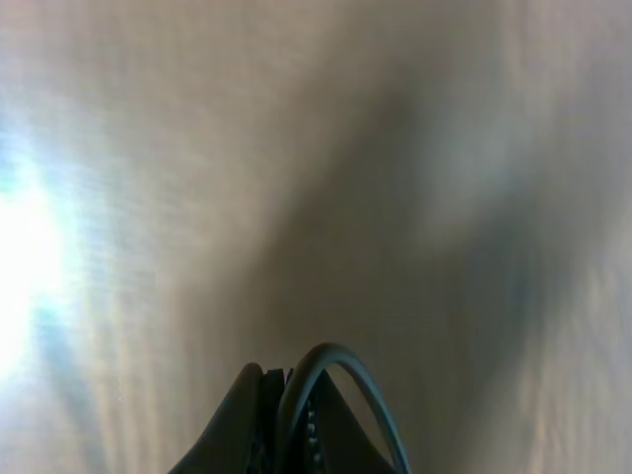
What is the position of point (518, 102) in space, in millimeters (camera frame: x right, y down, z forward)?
(88, -59, 193)

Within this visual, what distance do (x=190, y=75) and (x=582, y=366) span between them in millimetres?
234

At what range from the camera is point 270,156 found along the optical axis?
0.500 ft

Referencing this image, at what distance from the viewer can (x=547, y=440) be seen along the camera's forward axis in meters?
0.226

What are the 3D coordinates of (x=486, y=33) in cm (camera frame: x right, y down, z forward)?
(7.1, -8.5, 18.3)

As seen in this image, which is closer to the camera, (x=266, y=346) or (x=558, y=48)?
(x=266, y=346)

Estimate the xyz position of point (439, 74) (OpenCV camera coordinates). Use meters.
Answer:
(0.049, -0.065, 0.176)

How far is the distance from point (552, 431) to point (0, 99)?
0.278 metres

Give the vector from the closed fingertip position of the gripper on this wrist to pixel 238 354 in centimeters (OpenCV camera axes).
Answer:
(-2.1, 1.0, 6.1)

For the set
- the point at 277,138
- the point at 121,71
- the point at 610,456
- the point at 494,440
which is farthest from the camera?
the point at 610,456

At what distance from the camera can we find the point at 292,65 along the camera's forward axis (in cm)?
15.2

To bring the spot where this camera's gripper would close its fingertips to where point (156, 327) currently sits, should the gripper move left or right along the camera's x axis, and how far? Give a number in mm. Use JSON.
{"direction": "left", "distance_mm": 47}

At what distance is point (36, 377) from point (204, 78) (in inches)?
4.42

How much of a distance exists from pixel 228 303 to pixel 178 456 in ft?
0.193

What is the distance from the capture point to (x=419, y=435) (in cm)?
19.3

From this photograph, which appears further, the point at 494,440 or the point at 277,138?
the point at 494,440

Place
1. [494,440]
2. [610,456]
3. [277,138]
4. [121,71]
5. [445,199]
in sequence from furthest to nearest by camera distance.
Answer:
[610,456], [494,440], [445,199], [277,138], [121,71]

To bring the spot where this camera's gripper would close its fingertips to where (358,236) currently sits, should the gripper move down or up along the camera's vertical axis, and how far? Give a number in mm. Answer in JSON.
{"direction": "up", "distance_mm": 34}

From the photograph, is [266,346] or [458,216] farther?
[458,216]

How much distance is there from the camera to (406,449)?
191 mm

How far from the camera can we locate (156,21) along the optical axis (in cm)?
13.3

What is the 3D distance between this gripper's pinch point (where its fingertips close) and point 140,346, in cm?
7.1

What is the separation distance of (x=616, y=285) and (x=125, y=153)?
24.5cm

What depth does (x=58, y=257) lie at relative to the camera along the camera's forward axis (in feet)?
0.425

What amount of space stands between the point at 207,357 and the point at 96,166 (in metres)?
0.076

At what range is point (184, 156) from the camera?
0.141m

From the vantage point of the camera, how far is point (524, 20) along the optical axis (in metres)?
0.189
